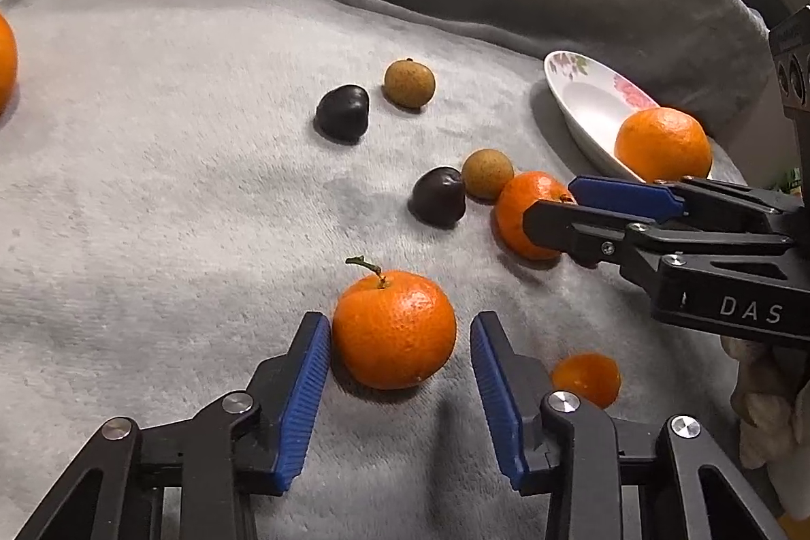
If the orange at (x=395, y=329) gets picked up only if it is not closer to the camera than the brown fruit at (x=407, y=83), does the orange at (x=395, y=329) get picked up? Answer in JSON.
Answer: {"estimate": "no"}
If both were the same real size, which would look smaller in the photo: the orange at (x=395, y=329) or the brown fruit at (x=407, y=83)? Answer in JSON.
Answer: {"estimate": "the brown fruit"}
